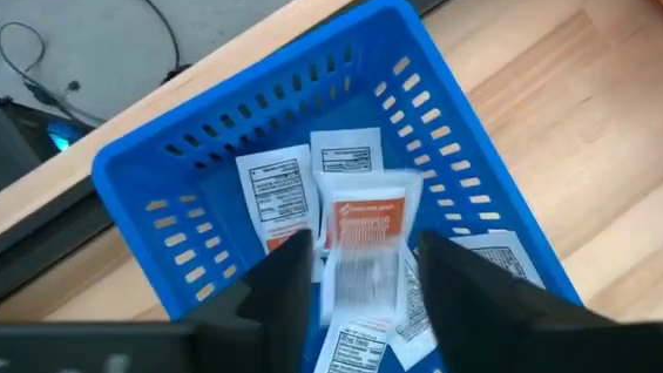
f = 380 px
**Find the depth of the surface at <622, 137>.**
18.2 centimeters

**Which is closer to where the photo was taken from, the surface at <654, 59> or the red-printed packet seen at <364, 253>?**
the red-printed packet seen at <364, 253>

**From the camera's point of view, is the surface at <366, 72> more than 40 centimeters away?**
nope

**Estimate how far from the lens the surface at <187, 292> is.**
12.2 centimeters

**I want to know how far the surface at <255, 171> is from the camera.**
16.4 centimeters

